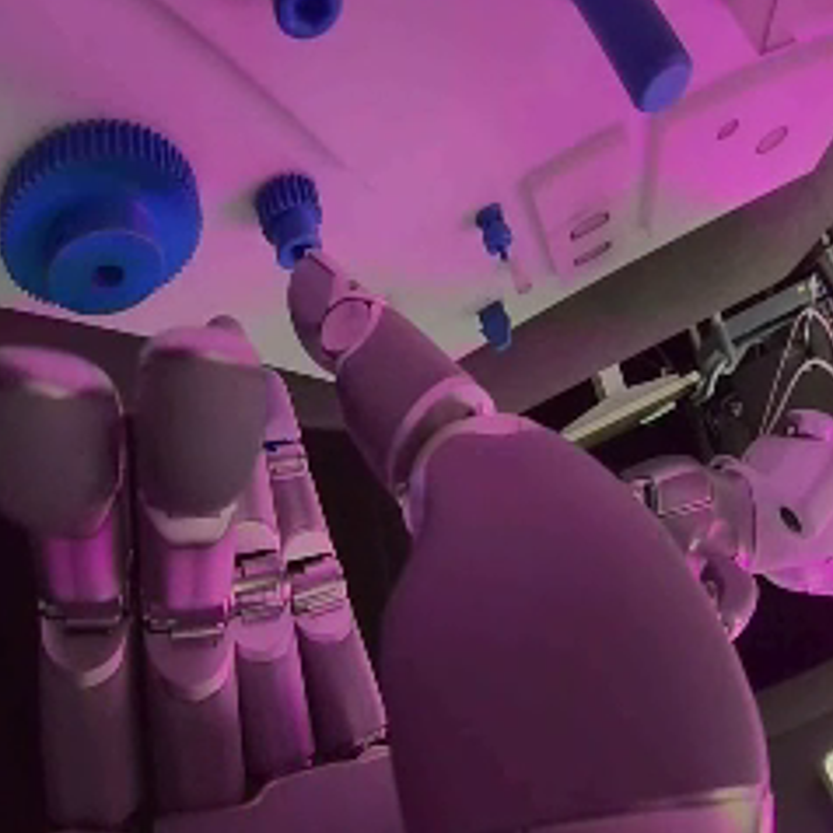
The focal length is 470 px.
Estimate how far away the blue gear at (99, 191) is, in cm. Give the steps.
Physical size ≈ 4.4 cm
Endpoints: (99, 120), (99, 313)
Apparent size = 313 - 120 = 193 px
Depth = focal length × physical size / apparent size = 470 × 4.4 / 193 = 10.7 cm
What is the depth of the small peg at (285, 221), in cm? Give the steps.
Physical size ≈ 2.0 cm
Endpoints: (262, 233), (319, 205)
Apparent size = √((319 - 262)² + (233 - 205)²) = 64 px
Depth = focal length × physical size / apparent size = 470 × 2.0 / 64 = 14.7 cm
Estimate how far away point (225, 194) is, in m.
0.14
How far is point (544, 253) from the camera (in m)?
0.25
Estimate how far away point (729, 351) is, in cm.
119.5
